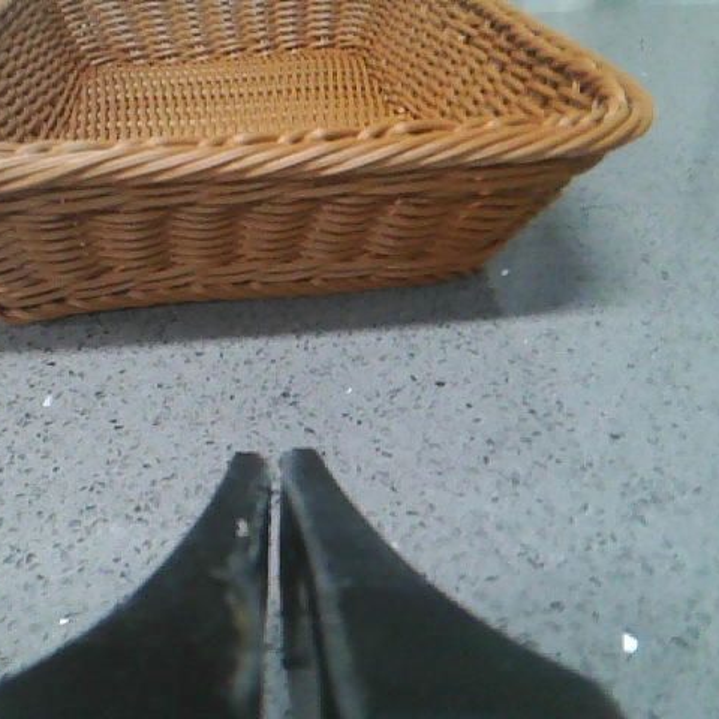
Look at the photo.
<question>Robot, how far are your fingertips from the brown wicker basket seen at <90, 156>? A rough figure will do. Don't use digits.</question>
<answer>one hundred twelve millimetres</answer>
